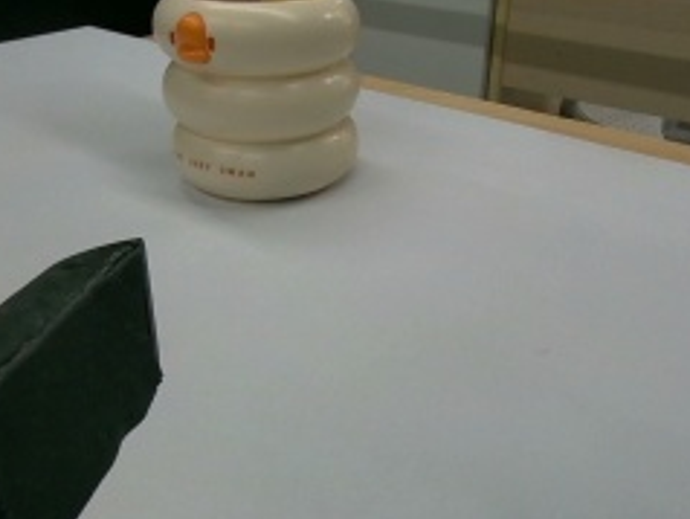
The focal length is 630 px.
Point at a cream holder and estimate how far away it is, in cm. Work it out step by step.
Location: (262, 82)
Edges: (254, 1), (269, 197)
Size in pixels = √((269 - 254)² + (197 - 1)²) = 197 px
Actual size ≈ 9.4 cm
Depth = focal length · actual size / size in pixels = 630 · 9.4 / 197 = 30.1 cm
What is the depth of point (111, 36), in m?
0.642
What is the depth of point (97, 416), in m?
0.073
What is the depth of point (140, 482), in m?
0.178
